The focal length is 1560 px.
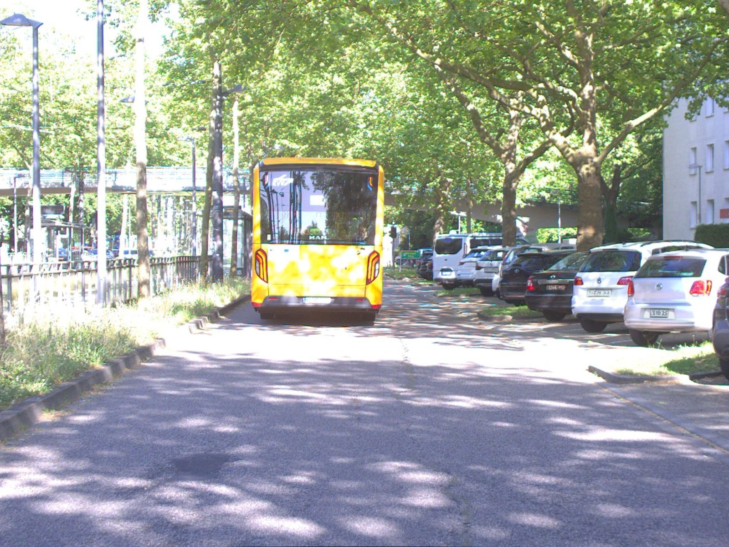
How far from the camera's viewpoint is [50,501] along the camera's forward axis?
9.17 metres

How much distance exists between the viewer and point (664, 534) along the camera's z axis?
332 inches

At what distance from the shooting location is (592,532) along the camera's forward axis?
842 centimetres

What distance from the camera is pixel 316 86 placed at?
55.4m

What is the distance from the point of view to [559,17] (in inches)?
1505

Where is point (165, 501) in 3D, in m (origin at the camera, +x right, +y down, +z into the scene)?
(-1.18, 1.34, 9.22)

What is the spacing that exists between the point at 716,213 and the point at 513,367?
61.1 m

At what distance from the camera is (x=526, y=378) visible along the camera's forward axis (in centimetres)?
1834

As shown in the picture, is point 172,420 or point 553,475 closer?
point 553,475

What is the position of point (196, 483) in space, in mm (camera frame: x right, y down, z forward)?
(-1076, 1336, 10006)

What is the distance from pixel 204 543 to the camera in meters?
7.92

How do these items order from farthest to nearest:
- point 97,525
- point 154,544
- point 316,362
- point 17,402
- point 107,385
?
point 316,362 > point 107,385 > point 17,402 > point 97,525 > point 154,544

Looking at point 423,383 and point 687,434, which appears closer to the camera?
point 687,434

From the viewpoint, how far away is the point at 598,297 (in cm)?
2711

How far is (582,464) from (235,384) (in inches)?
261

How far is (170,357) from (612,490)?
11.3 meters

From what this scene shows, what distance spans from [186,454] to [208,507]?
7.35ft

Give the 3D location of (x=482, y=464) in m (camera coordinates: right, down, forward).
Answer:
(0.84, 1.35, 11.12)

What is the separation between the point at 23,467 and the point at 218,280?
101 ft

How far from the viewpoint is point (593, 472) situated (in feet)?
35.2

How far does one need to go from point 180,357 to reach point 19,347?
4377 mm

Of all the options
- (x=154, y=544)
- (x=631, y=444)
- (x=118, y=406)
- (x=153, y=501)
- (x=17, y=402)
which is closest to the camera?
(x=154, y=544)

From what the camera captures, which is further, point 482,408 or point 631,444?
point 482,408
